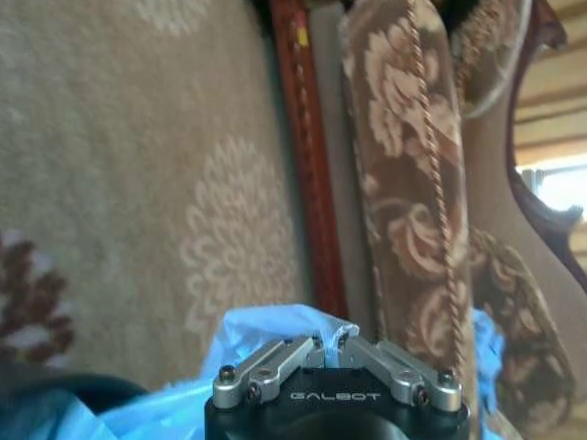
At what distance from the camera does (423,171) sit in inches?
26.20

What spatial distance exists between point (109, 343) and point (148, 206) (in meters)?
0.162

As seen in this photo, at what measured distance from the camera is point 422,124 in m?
0.647

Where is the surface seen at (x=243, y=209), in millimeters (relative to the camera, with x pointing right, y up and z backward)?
(-114, 18, -757)

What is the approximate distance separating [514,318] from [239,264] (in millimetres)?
1163

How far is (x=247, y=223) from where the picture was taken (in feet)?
2.527

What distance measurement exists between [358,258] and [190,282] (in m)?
0.419

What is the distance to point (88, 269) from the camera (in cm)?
44.3

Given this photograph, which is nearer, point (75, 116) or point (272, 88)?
point (75, 116)

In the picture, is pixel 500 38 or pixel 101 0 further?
pixel 500 38

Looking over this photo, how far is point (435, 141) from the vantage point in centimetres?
65.5

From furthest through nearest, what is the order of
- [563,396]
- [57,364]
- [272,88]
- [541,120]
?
1. [541,120]
2. [563,396]
3. [272,88]
4. [57,364]

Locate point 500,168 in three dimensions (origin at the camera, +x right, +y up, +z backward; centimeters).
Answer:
(91.8, 17.1, -140.1)

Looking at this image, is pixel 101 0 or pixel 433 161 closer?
pixel 101 0

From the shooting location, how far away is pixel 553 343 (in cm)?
129.6

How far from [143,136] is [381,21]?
0.462 m

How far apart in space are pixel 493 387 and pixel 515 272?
1.148 ft

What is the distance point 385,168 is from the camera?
68.1 centimetres

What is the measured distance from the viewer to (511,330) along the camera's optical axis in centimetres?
127.3

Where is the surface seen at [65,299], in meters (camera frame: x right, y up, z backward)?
(-0.283, -0.074, -0.415)

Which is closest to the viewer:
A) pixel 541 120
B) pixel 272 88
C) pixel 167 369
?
pixel 167 369

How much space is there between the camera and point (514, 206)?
56.95 inches

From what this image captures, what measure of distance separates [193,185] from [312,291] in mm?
543
